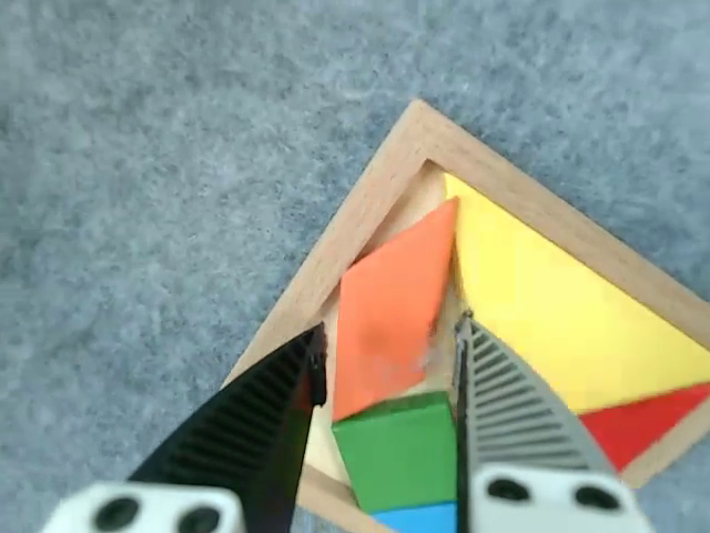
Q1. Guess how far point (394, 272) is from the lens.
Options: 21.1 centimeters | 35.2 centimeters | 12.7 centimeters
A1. 12.7 centimeters

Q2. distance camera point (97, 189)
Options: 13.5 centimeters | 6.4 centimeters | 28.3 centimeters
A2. 13.5 centimeters

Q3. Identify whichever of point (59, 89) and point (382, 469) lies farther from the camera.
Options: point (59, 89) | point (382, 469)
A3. point (382, 469)

